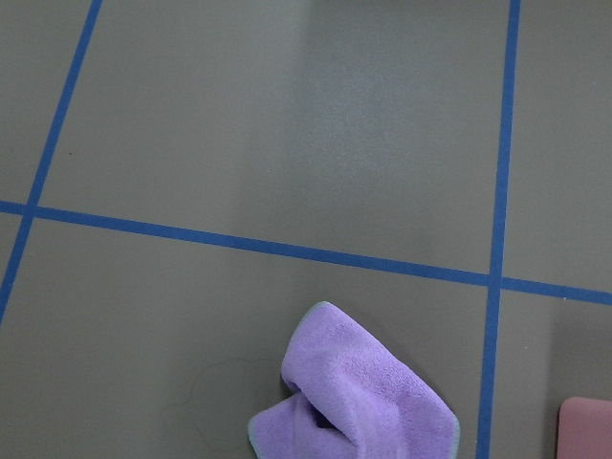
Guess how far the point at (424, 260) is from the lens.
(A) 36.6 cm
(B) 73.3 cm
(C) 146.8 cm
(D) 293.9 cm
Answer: A
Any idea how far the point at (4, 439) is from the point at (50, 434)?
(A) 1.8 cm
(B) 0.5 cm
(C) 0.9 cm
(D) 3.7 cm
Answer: D
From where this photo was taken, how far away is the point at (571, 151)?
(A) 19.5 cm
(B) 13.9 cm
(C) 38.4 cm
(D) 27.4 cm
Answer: C
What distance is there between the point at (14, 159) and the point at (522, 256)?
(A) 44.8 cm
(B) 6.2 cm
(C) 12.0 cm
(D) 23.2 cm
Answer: A
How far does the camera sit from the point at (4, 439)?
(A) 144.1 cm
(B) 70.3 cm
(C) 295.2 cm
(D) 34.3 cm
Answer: D
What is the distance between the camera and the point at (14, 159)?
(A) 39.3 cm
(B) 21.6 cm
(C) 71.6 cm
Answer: A
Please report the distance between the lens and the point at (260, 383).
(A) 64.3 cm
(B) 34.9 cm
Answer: B
